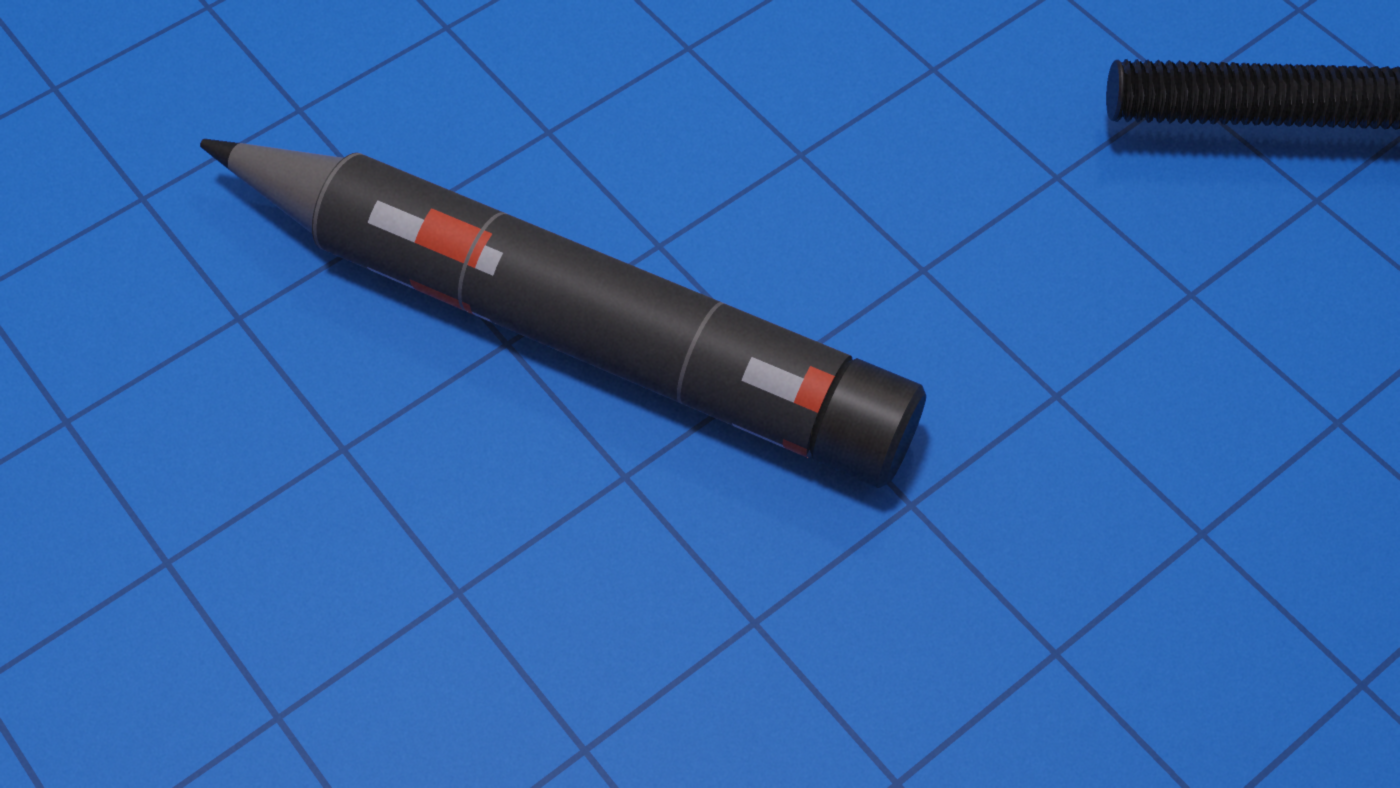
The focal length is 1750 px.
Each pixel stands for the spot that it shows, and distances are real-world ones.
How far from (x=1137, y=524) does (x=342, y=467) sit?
113 mm

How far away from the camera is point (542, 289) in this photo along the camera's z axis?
24.9 centimetres

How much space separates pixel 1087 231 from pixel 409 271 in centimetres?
10.5

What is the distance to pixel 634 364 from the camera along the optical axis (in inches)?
9.75

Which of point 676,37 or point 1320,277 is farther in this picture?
point 676,37

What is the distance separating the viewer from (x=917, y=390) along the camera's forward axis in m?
0.24

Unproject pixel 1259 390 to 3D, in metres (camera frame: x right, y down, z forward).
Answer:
(0.083, -0.001, 0.258)

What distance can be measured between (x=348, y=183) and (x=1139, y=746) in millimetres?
137

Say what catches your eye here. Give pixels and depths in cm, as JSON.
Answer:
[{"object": "marker", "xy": [594, 307], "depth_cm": 24.7}]

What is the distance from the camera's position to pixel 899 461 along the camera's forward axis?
0.810 ft

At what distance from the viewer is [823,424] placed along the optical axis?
240mm

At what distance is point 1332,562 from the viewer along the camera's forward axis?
0.800ft

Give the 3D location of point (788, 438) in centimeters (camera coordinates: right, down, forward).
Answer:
(1.2, 0.6, 24.3)

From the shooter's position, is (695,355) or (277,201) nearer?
(695,355)

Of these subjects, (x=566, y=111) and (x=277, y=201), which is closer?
(x=277, y=201)

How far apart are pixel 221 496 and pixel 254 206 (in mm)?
51

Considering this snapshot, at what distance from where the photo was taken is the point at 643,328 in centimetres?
24.6

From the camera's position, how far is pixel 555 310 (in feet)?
0.82
